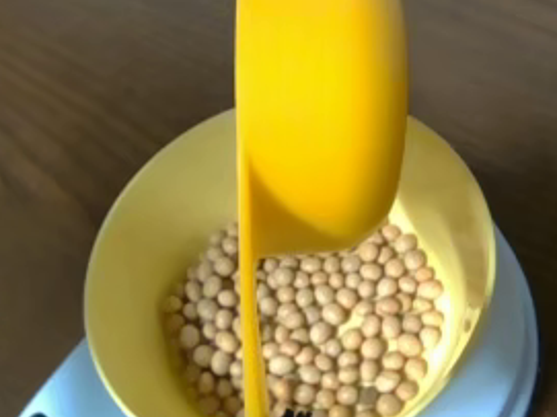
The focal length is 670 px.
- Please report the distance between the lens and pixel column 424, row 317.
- 0.210 m.
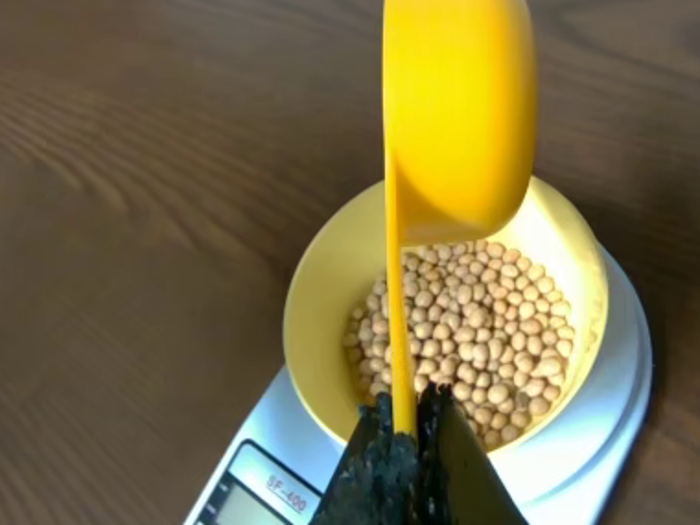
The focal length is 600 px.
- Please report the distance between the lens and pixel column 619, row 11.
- 0.357 m.
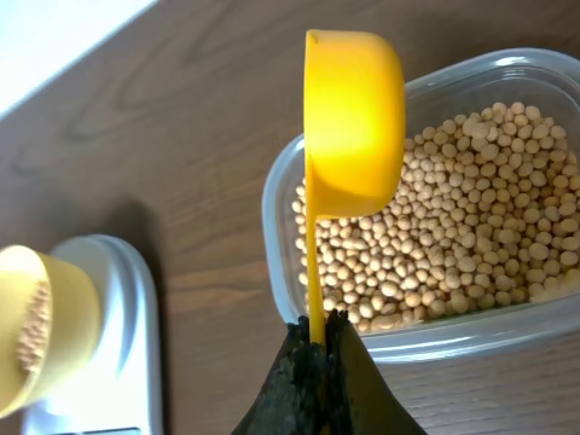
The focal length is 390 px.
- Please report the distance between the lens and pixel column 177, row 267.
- 0.334 m.
